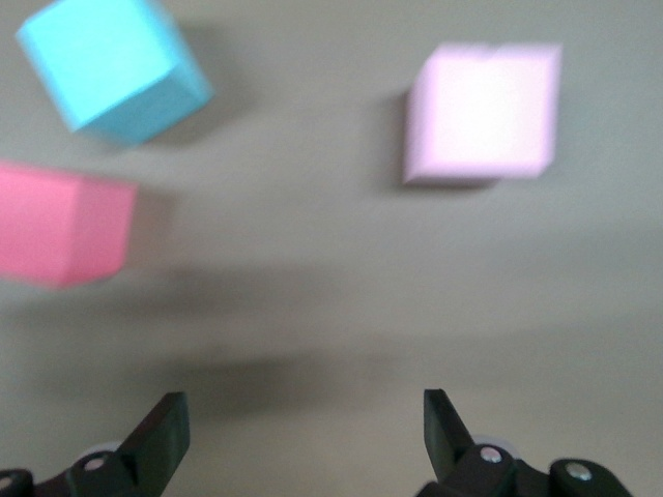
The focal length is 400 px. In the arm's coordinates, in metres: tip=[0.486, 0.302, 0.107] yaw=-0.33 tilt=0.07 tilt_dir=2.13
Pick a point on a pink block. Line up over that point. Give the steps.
Pink block: at (485, 112)
Where the gripper would land: (325, 325)
Error right in the image: about 0.088 m
Error up in the image: about 0.125 m
Image right, in the arm's axes = (cos(yaw), sin(yaw)) = (cos(-0.33), sin(-0.33)) = (0.946, -0.324)
Image up, in the arm's axes = (-sin(yaw), cos(yaw)) = (0.324, 0.946)
Move = error right * image right + error up * image up = 0.088 * (0.946, -0.324) + 0.125 * (0.324, 0.946) = (0.124, 0.090) m
New position = tip + move = (0.486, 0.302) + (0.124, 0.090) = (0.610, 0.392) m
Length of the move = sqrt(0.124^2 + 0.090^2) = 0.153 m
Already lined up (within 0.02 m)? 0.153 >= 0.02, so no
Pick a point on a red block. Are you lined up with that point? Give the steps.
Red block: at (62, 223)
Where the gripper would land: (325, 325)
Error right in the image: about -0.135 m
Error up in the image: about 0.072 m
Image right, in the arm's axes = (cos(yaw), sin(yaw)) = (cos(-0.33), sin(-0.33)) = (0.946, -0.324)
Image up, in the arm's axes = (-sin(yaw), cos(yaw)) = (0.324, 0.946)
Move = error right * image right + error up * image up = -0.135 * (0.946, -0.324) + 0.072 * (0.324, 0.946) = (-0.104, 0.112) m
New position = tip + move = (0.486, 0.302) + (-0.104, 0.112) = (0.382, 0.414) m
Length of the move = sqrt((-0.104)^2 + 0.112^2) = 0.153 m
Lined up (within 0.02 m)? 0.153 >= 0.02, so no
